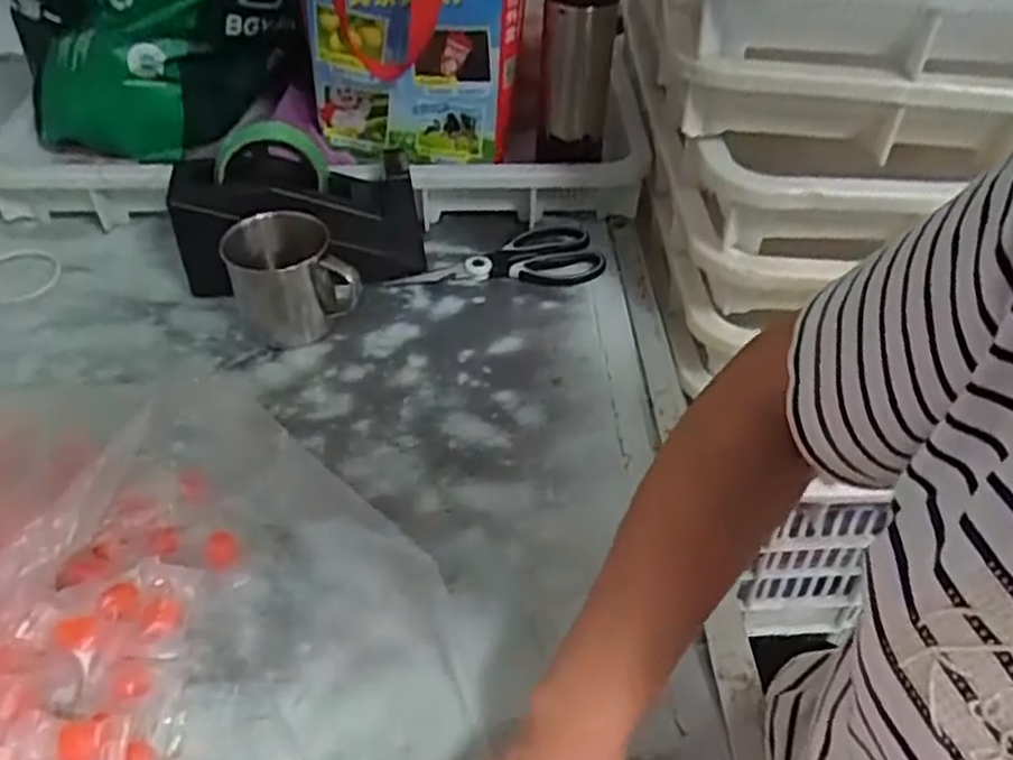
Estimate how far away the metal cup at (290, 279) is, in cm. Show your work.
Edges: (264, 212), (307, 345)
Physical size across the view ≈ 11.4 cm
Size in the image = √((307 − 264)² + (345 − 212)²) = 140 px
Focal length ≈ 810 px
Distance = focal length × physical size ÷ size in the image = 810 × 11.4 ÷ 140 = 66.0 cm
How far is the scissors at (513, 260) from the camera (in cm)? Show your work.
Edges: (382, 283), (589, 281)
Physical size across the view ≈ 18.9 cm
Size in the image = √((589 − 382)² + (283 − 281)²) = 207 px
Distance = focal length × physical size ÷ size in the image = 810 × 18.9 ÷ 207 = 74.0 cm
